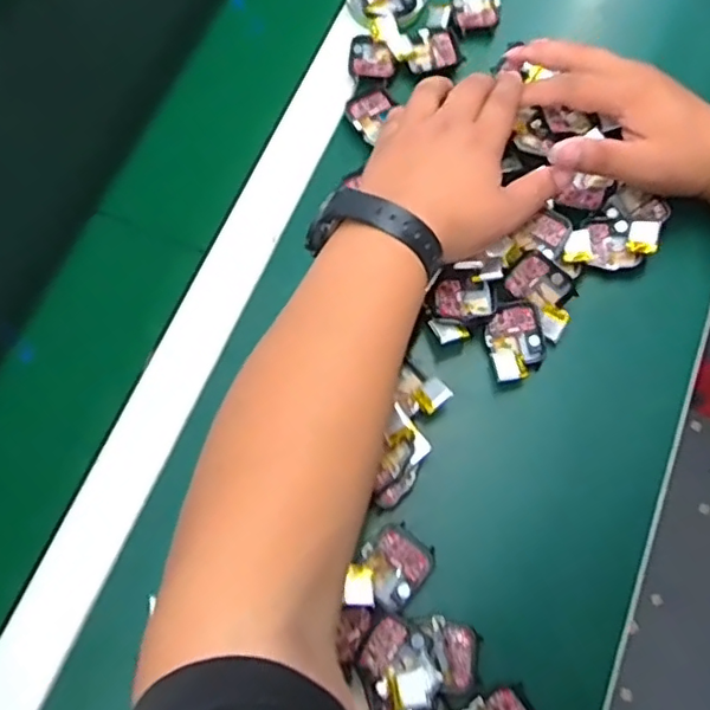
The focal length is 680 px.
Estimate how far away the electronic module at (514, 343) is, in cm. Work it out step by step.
Edge pixels: (506, 304), (523, 379)
True size ≈ 5.1 cm
Apparent size = √((523 - 506)² + (379 - 304)²) = 77 px
Depth = focal length · true size / apparent size = 680 · 5.1 / 77 = 45.0 cm
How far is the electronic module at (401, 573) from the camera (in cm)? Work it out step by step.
Edge pixels: (424, 544), (375, 603)
True size ≈ 4.6 cm
Apparent size = √((424 - 375)² + (603 - 544)²) = 77 px
Depth = focal length · true size / apparent size = 680 · 4.6 / 77 = 40.6 cm
